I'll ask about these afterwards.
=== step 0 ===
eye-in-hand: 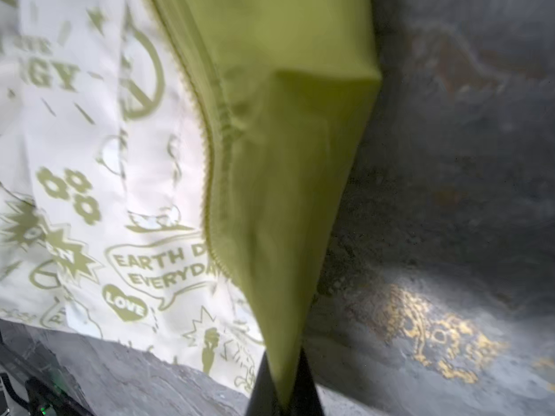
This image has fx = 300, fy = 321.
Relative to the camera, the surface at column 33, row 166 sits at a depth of 0.142 metres.
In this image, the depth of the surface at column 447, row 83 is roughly 0.099 metres.
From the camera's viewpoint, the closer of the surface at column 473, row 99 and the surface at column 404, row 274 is the surface at column 473, row 99.
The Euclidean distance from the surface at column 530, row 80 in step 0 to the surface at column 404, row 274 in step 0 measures 0.075 metres.
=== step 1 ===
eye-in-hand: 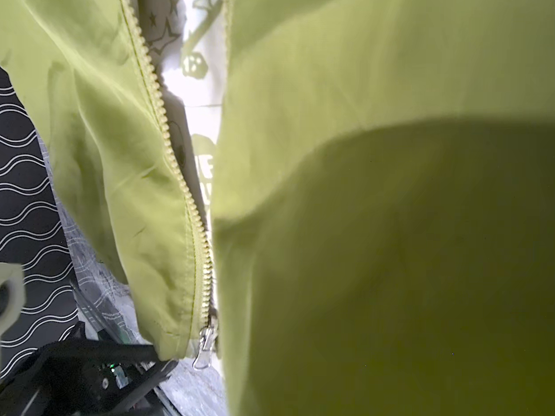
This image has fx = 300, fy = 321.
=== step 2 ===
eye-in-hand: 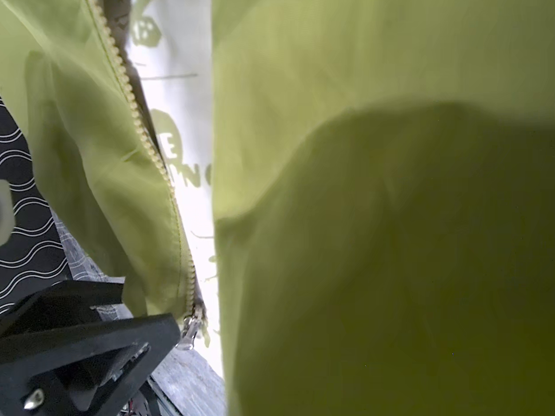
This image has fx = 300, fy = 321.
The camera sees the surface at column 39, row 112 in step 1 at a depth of 0.260 metres.
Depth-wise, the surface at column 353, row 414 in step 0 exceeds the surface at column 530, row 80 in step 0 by 0.063 metres.
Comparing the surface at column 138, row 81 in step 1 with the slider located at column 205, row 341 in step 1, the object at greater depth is the slider located at column 205, row 341 in step 1.
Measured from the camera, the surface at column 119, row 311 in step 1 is 0.381 metres away.
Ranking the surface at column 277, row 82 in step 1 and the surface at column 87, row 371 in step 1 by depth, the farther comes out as the surface at column 87, row 371 in step 1.
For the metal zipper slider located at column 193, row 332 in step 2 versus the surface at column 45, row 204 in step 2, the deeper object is the surface at column 45, row 204 in step 2.
